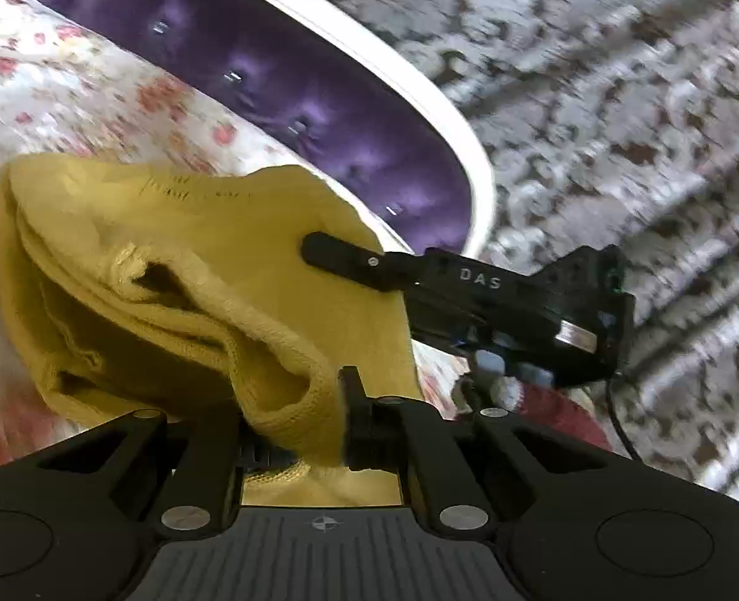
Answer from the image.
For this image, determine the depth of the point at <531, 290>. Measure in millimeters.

225 mm.

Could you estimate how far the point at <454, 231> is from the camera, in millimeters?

703 mm.

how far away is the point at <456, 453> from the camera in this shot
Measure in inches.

3.2 in.

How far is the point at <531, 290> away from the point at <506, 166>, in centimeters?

52.8 cm.

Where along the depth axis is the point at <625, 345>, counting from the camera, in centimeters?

24.2 cm.

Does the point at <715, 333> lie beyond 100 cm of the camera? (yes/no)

No.

